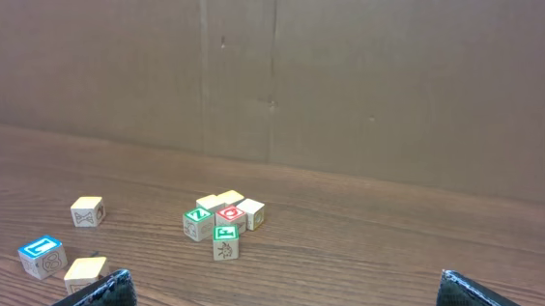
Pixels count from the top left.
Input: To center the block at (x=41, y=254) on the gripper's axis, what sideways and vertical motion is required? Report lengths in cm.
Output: left by 26.2 centimeters / down by 14.7 centimeters
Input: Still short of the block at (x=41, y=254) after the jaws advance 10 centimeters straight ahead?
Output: yes
